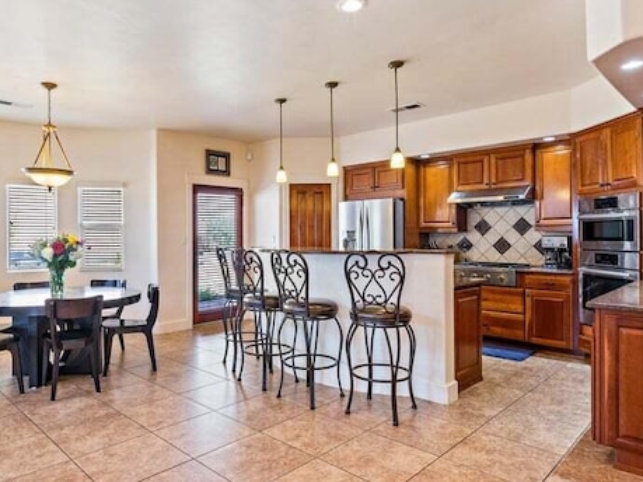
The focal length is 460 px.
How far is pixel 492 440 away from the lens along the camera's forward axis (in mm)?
3010

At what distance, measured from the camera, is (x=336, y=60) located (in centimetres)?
387

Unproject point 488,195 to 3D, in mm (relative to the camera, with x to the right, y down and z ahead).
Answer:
(1923, -535, 5592)

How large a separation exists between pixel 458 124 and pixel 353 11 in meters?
3.01

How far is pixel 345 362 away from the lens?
156 inches

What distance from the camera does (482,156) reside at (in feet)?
18.7

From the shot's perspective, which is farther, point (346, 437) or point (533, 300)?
point (533, 300)

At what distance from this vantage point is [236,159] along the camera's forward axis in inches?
274

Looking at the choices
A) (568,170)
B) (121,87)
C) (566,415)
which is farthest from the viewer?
(568,170)

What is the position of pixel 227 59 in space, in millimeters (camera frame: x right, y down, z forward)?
(-774, -1486, 3723)

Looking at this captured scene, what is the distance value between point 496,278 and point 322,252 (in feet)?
8.29

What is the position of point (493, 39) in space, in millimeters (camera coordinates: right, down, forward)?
(1267, -1495, 3543)

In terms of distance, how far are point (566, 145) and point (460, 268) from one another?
1.74m

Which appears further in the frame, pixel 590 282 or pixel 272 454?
pixel 590 282

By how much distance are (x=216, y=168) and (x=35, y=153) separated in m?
2.34

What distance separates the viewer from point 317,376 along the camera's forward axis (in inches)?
163

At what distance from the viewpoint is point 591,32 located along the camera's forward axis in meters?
2.85

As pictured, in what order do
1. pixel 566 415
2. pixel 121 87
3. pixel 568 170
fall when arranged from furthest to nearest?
pixel 568 170, pixel 121 87, pixel 566 415

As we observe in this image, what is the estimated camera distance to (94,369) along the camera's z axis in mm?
3697

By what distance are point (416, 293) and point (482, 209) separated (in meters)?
2.89

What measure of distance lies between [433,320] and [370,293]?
541 mm

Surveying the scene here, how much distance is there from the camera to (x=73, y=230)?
233 inches

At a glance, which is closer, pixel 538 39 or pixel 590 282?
pixel 538 39
